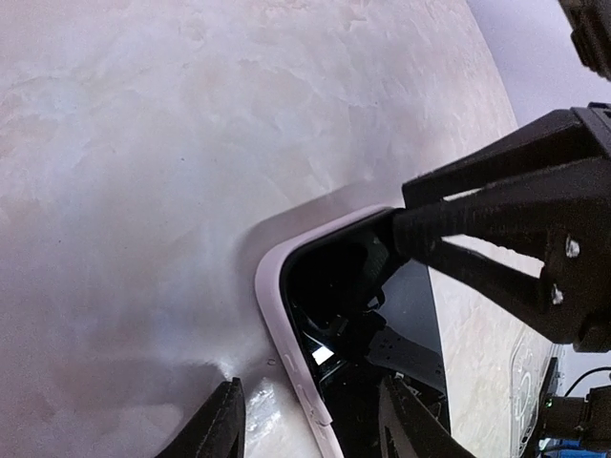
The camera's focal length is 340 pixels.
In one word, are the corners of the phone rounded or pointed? Rounded
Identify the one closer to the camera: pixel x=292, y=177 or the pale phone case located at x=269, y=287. Measured from the camera, the closer of pixel x=292, y=177 and the pale phone case located at x=269, y=287 is the pale phone case located at x=269, y=287.
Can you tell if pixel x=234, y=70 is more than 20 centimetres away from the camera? No
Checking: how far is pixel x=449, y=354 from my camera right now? In camera coordinates, pixel x=449, y=354 has a depth of 18.3 centimetres.
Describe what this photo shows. A phone with a glossy black screen and a pale pinkish edge lies on a light, marbled surface. Black gripper parts reach in from the right and from the bottom of the view. Part of a cable can be seen near the lower right corner.
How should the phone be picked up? Gently by its edges, without pressing the screen.
